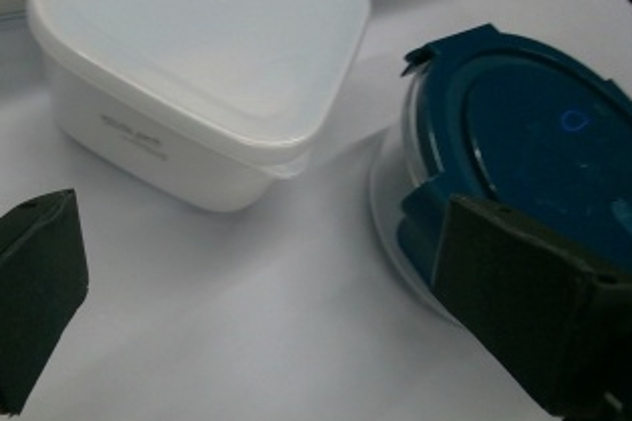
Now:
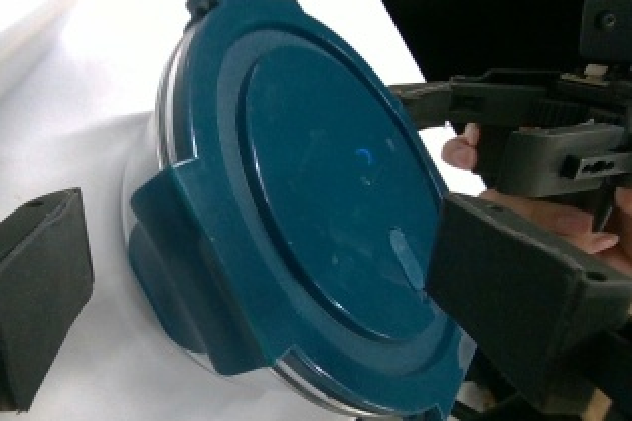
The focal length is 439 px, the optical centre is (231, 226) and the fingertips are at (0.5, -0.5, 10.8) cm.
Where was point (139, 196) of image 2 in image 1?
[408, 202]
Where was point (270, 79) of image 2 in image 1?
[484, 94]
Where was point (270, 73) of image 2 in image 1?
[483, 90]
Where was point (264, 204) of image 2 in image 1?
[491, 190]
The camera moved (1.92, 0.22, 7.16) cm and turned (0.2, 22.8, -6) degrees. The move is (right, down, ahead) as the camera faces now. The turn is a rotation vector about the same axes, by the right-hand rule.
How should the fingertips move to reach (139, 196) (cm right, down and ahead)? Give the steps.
Same point in image 1: (408, 202)
Lens distortion: small
With the camera's turn undone = (408, 202) rotated by (-0.2, -22.8, 6) degrees = (226, 214)
Parallax in x = 226 - 139 = 87 px
Pixels from centre = 226 - 231 = -5 px
Depth = (focal length · move right - pixels from centre · move ahead) / parallax = (439 · 1.92 - (-5) · 7.16) / 87 = (842.88 - (-35.8)) / 87 = 878.68 / 87 = 10.1 cm
Right of the camera = (x - centre x) · depth / focal length = (139 - 231) · 10.1 / 439 = -2.1 cm
Down from the camera = (y - centre y) · depth / focal length = (196 - 226) · 10.1 / 439 = -0.7 cm
Offset = (right, down, depth) - fingertips = (-2.1, -0.7, 10.1) - (0.5, -0.5, 10.8) = (-2.6, -0.2, -0.7) cm
Is that point where the fingertips would close? maybe
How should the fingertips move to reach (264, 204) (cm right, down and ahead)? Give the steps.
Same point in image 1: (491, 190)
Lens distortion: small, but there's too little parallax to triangulate reliably
Depth ≈ 11.3 cm
Right of the camera = (x - centre x) · depth / focal length = (264 - 231) · 11.3 / 439 = 0.8 cm
Down from the camera = (y - centre y) · depth / focal length = (204 - 226) · 11.3 / 439 = -0.6 cm
Offset = (right, down, depth) - fingertips = (0.8, -0.6, 11.3) - (0.5, -0.5, 10.8) = (0.3, -0.1, 0.5) cm
Is that point where the fingertips would close? maybe
